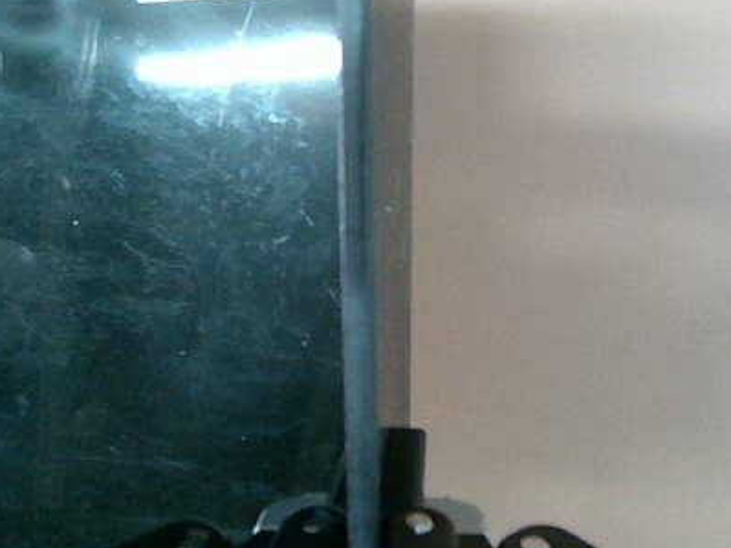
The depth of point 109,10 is 9in.
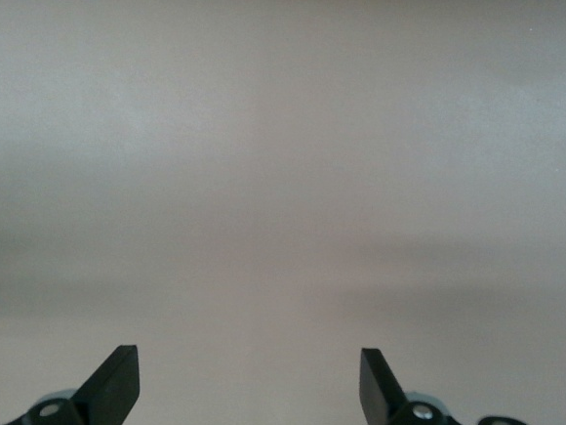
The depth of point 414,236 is 21in.
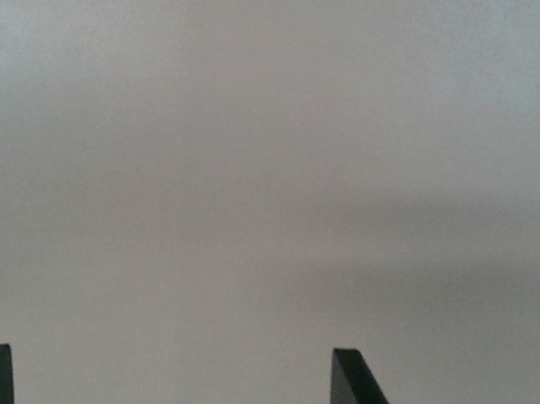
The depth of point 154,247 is 22in.
